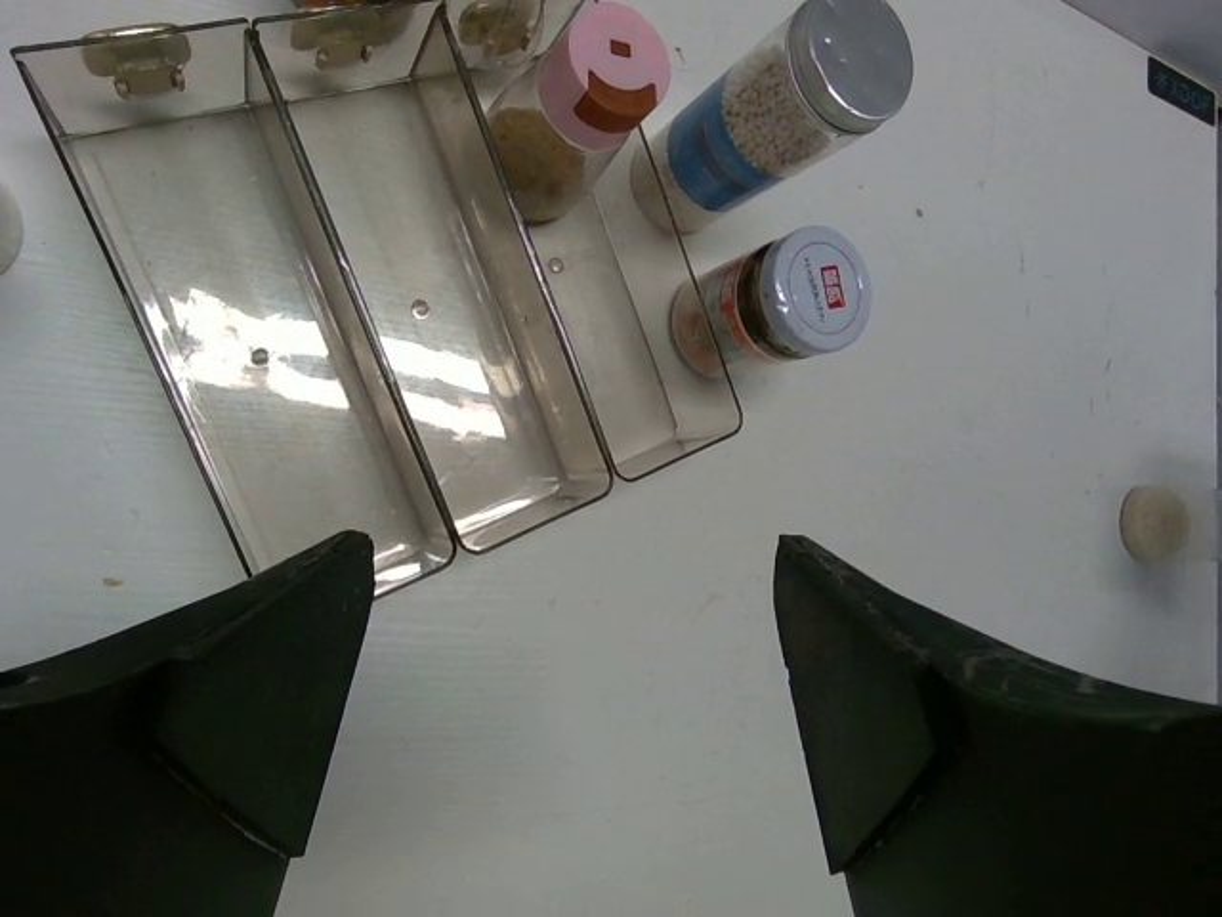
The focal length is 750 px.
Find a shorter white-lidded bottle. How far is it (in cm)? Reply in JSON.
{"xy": [795, 300], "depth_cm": 34.8}
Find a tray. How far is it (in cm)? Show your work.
Pixel: (226, 268)
Opposite edges: (147, 343), (341, 263)
Apparent size = √((341 − 147)² + (343 − 263)²) = 210 px
Actual size ≈ 9.0 cm
Distance from the camera = focal length × actual size / apparent size = 750 × 9.0 / 210 = 32.1 cm
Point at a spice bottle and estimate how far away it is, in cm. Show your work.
Pixel: (829, 75)
Opposite edges: (750, 54), (811, 163)
Apparent size = √((811 − 750)² + (163 − 54)²) = 125 px
Actual size ≈ 5.3 cm
Distance from the camera = focal length × actual size / apparent size = 750 × 5.3 / 125 = 31.8 cm
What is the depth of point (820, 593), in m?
0.118
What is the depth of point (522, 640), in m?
0.385
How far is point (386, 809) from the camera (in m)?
0.353
